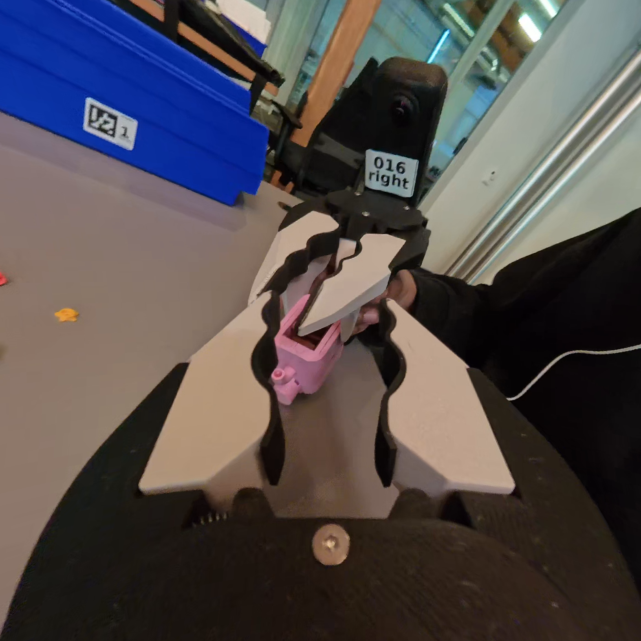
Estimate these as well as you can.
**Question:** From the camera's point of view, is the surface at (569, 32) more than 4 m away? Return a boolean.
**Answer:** false

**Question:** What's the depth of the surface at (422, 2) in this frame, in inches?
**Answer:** Estimated at 185.4 in.

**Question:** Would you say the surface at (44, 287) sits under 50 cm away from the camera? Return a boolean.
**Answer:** true

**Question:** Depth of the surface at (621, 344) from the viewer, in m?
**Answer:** Its depth is about 0.215 m.

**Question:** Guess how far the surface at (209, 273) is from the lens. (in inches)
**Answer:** The depth is 11.1 in.

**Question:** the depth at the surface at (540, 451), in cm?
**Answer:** Approximately 6.6 cm.

